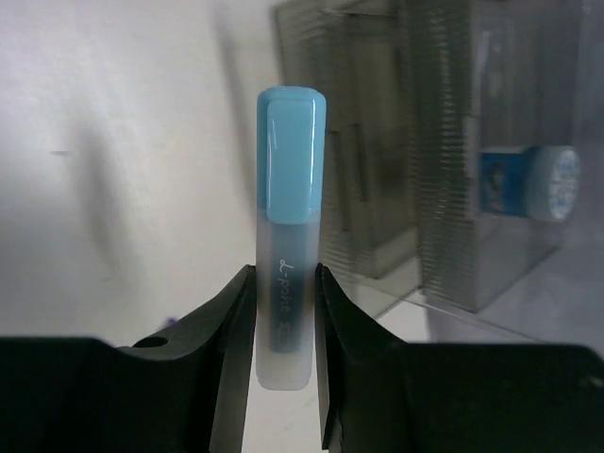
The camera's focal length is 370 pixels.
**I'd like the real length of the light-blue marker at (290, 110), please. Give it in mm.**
Probably 110mm.

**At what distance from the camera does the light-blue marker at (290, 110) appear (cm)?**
Around 11.3cm.

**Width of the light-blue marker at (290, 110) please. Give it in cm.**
Somewhere near 2.1cm.

